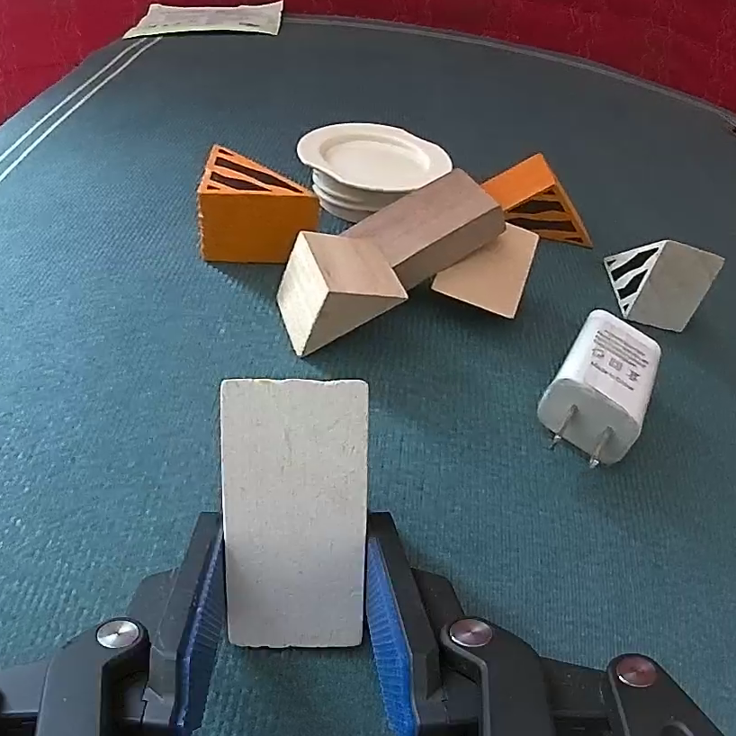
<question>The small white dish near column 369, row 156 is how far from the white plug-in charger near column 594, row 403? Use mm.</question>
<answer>144</answer>
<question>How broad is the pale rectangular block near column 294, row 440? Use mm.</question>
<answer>29</answer>
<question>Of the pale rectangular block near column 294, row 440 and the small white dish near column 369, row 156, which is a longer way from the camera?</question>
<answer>small white dish</answer>
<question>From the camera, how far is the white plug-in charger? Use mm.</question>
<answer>141</answer>
